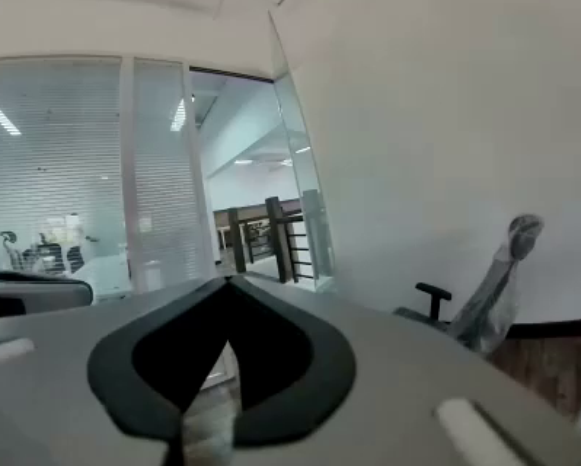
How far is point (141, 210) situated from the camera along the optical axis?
101.4cm

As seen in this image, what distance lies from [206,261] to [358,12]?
2.147 metres

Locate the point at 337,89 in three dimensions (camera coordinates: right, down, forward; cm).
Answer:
(43.5, -112.4, 156.4)

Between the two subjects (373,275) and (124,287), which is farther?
(373,275)

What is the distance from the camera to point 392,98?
1.300m

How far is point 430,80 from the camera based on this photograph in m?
1.094

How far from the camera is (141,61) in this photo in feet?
2.976

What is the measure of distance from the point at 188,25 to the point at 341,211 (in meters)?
1.972

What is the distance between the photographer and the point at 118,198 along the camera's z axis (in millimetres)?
922

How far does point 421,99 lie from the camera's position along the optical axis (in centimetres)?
117.7

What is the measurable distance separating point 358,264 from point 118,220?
1705 millimetres

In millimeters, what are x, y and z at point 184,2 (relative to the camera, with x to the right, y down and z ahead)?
(-777, -1863, 1007)

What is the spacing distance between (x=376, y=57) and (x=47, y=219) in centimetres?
229.2

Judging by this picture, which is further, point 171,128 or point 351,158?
point 351,158

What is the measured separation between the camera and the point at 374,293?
1.767 m

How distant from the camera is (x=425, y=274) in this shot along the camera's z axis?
4.743ft

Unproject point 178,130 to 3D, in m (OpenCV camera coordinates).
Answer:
(-0.678, -0.614, 1.120)

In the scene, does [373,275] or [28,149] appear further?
[373,275]

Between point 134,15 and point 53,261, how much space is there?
173.5 cm

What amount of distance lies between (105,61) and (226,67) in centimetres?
89.6

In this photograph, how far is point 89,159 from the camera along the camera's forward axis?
0.796 m
